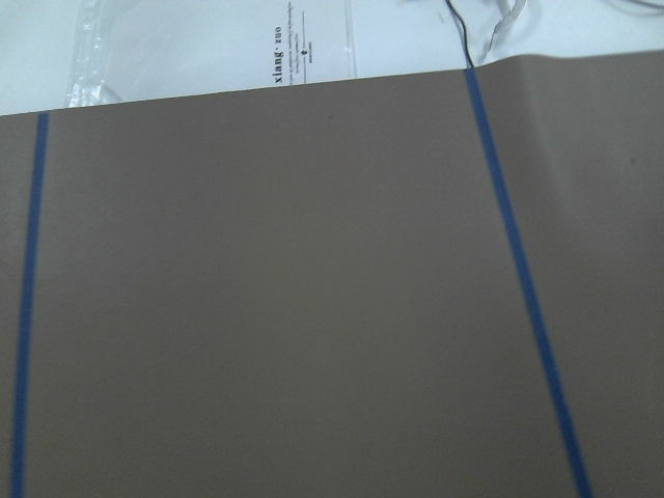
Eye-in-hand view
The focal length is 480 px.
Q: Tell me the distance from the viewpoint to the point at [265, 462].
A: 34.7 cm.
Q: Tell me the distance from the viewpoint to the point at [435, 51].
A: 54.3 cm.
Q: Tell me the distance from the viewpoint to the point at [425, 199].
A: 40.6 cm.
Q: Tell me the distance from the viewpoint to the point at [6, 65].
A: 54.9 cm.
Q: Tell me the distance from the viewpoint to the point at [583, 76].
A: 44.2 cm.
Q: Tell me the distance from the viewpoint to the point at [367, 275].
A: 38.7 cm.
